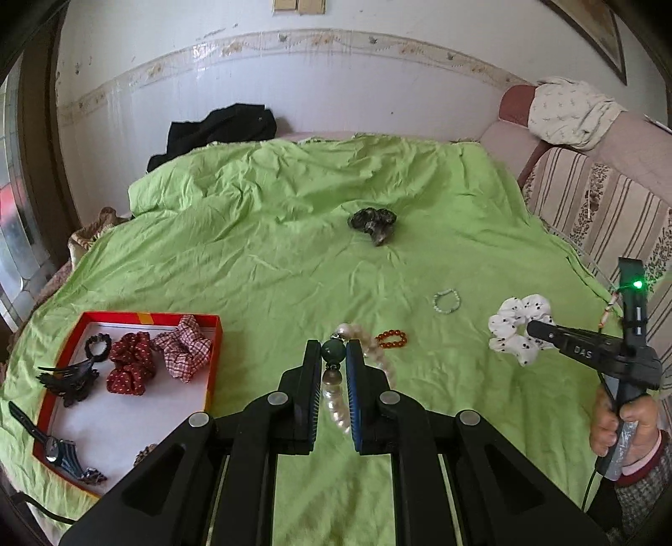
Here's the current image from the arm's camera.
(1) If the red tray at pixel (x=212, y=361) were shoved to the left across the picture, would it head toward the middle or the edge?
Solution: The edge
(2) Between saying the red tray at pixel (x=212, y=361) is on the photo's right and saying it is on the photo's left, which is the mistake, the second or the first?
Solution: The first
